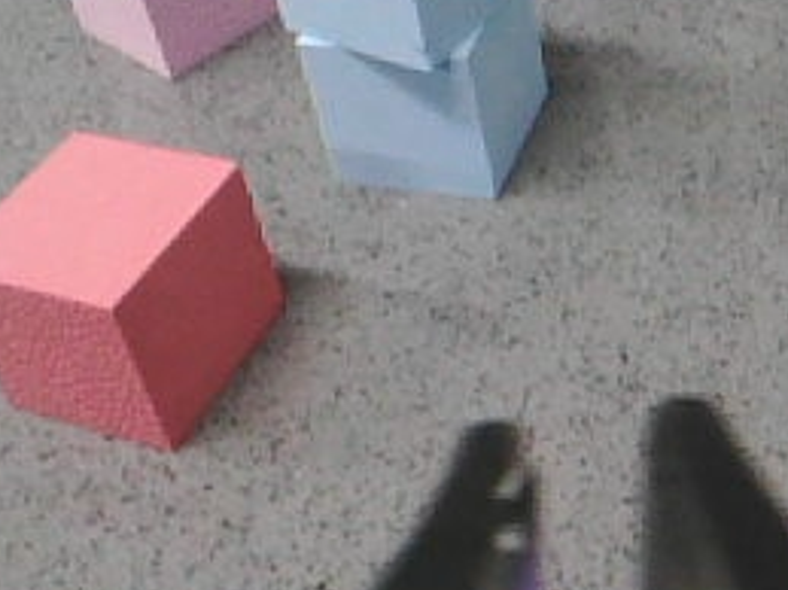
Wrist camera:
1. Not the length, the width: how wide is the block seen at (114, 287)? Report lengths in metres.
0.097 m
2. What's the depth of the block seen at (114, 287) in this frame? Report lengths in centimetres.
40.3 cm
